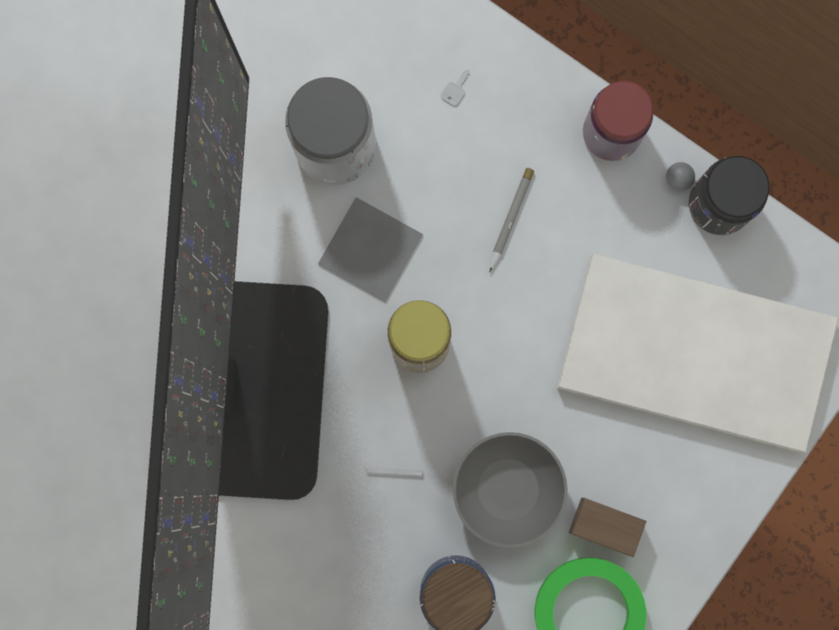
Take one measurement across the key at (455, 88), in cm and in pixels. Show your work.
Actual size ≈ 3.9 cm
Edge pixels: (447, 101), (468, 70)
Size in the image = √((468 − 447)² + (101 − 70)²) = 37 px
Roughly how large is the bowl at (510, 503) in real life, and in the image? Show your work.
Actual size ≈ 11.4 cm
Edge pixels: (510, 432), (510, 547)
Size in the image = 547 − 432 = 115 px
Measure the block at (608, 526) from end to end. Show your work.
Actual size ≈ 6.7 cm
Edge pixels: (575, 514), (639, 538)
Size in the image = √((639 − 575)² + (538 − 514)²) = 68 px
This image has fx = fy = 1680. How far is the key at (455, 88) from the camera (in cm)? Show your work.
Distance = focal length × actual size ÷ size in the image = 1680 × 3.9 ÷ 37 = 177.1 cm
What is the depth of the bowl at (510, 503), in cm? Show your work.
Distance = focal length × actual size ÷ size in the image = 1680 × 11.4 ÷ 115 = 166.5 cm
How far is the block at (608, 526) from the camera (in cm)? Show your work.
Distance = focal length × actual size ÷ size in the image = 1680 × 6.7 ÷ 68 = 165.5 cm
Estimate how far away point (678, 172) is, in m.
1.713
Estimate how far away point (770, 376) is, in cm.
169.7
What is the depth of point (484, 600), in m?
1.574
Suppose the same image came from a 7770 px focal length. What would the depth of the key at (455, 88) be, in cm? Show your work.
Distance = focal length × actual size ÷ size in the image = 7770 × 3.9 ÷ 37 = 819.0 cm
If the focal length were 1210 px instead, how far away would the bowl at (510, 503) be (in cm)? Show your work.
Distance = focal length × actual size ÷ size in the image = 1210 × 11.4 ÷ 115 = 119.9 cm
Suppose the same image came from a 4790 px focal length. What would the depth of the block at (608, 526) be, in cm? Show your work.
Distance = focal length × actual size ÷ size in the image = 4790 × 6.7 ÷ 68 = 472.0 cm
